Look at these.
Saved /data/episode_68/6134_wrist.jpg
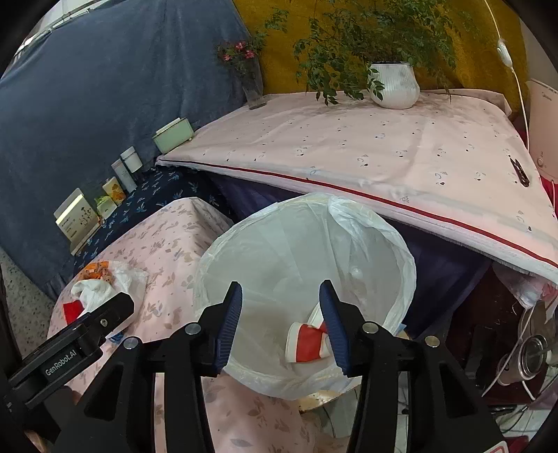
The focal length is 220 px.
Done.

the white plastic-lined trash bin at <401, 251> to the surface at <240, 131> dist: 67.0 cm
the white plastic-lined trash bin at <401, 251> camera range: 19.2 cm
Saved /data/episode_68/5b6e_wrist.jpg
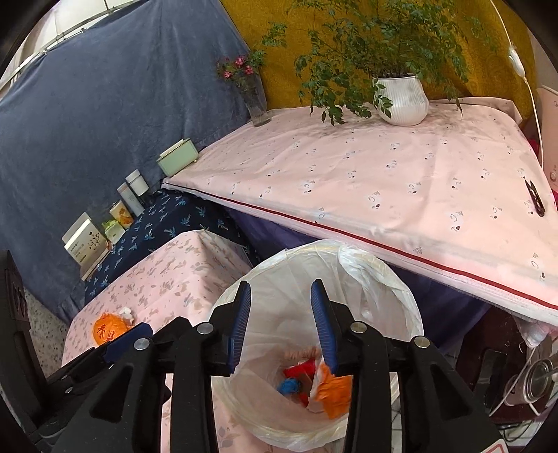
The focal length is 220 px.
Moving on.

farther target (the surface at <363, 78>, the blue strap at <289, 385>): the surface at <363, 78>
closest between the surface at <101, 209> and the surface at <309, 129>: the surface at <309, 129>
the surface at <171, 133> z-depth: 93.9 cm
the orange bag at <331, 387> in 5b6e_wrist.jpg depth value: 24.0 cm
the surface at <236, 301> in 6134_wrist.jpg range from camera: 10.7 cm
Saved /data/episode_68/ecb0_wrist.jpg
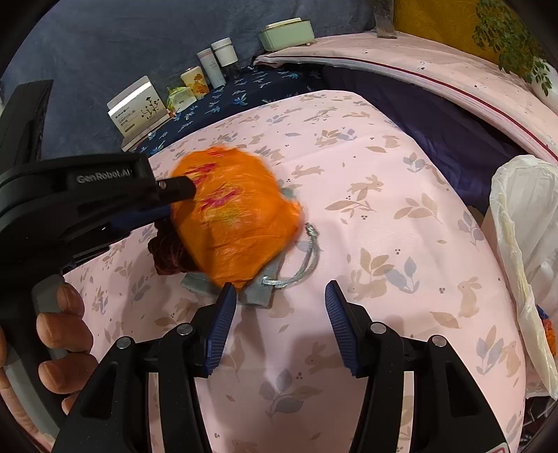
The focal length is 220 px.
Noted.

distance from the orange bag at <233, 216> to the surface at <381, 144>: 15.7 cm
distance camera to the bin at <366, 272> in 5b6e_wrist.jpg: 25.7 cm
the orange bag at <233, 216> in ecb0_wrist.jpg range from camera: 13.4 cm
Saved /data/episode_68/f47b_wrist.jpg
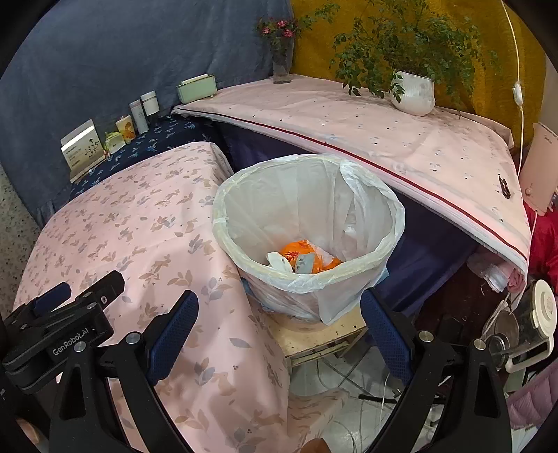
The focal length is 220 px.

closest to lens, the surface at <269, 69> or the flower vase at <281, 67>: the flower vase at <281, 67>
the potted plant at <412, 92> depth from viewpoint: 45.0 cm
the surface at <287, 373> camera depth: 24.3 cm
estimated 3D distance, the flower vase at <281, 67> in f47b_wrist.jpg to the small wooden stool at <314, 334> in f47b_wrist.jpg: 122.9 cm
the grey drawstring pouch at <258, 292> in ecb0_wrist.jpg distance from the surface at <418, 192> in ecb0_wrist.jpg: 13.9 cm
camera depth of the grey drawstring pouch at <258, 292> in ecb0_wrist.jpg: 13.3 cm
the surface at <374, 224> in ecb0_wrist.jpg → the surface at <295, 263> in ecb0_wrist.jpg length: 6.1 cm
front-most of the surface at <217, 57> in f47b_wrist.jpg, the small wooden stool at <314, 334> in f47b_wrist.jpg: the small wooden stool at <314, 334> in f47b_wrist.jpg
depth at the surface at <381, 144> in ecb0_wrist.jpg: 18.1 cm
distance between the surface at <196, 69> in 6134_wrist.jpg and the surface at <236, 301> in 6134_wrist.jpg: 126.4 cm
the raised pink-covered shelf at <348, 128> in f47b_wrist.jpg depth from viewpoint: 39.9 cm
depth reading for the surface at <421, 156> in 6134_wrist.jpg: 27.8 cm
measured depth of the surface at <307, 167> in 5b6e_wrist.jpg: 45.3 cm
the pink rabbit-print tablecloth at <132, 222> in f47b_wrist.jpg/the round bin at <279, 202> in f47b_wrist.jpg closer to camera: the pink rabbit-print tablecloth
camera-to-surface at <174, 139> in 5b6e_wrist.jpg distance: 96.6 cm
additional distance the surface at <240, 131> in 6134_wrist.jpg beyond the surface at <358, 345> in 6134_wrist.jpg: 61.3 cm
